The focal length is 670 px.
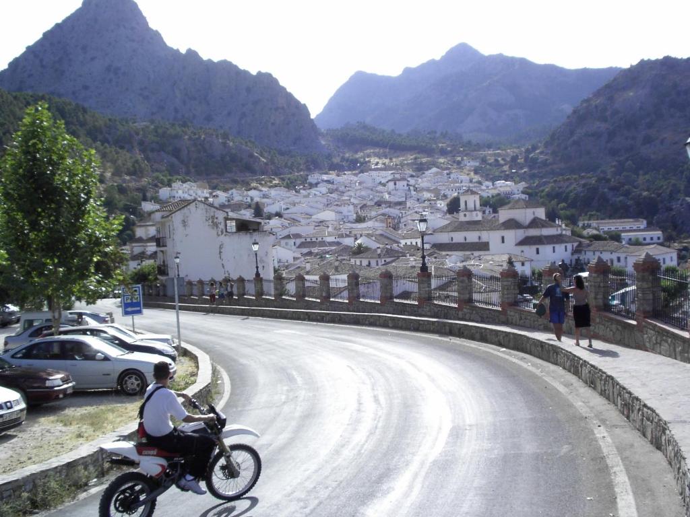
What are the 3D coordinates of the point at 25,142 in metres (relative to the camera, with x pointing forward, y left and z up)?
(15.66, 7.45, 2.71)

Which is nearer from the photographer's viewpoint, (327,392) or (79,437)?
(79,437)

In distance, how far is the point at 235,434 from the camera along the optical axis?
7.50m

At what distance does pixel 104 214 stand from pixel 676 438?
47.4 ft

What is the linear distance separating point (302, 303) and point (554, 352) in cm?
1945

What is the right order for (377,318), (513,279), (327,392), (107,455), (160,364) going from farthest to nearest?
(377,318), (513,279), (327,392), (107,455), (160,364)

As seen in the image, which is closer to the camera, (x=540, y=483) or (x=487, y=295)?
(x=540, y=483)

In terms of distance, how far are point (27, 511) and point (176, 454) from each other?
1.88 metres

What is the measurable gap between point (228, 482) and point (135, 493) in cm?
105

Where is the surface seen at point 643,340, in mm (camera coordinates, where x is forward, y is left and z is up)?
(13758, -6104, -1676)

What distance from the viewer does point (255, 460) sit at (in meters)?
7.54

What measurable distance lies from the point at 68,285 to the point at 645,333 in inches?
516

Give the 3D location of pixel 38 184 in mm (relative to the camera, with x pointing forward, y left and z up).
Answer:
(15742, 7174, 1744)

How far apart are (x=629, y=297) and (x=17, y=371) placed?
12543mm

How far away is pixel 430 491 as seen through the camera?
730 centimetres

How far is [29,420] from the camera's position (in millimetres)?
11859

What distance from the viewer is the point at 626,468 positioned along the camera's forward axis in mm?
7570

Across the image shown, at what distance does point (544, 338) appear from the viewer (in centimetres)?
1577

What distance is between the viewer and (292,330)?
27.0 meters

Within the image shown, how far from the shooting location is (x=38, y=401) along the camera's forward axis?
12203 millimetres

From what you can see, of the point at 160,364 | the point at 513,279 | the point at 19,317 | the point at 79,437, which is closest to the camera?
the point at 160,364

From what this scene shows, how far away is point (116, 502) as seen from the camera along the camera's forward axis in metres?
6.60

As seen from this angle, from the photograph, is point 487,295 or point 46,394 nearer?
point 46,394
